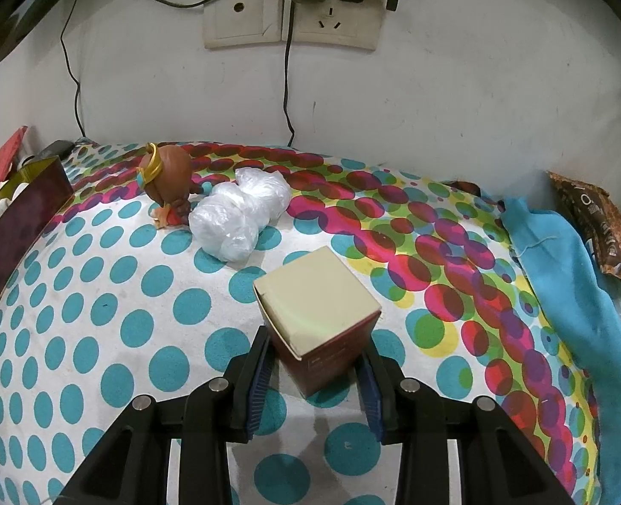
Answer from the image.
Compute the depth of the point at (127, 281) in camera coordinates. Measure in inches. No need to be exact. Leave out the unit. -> 6
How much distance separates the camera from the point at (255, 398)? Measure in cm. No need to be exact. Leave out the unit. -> 7
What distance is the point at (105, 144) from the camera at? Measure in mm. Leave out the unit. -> 308
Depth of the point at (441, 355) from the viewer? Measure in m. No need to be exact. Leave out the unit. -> 0.12
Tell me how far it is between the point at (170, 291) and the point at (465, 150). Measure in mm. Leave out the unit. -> 279
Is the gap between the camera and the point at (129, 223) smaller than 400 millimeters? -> Yes
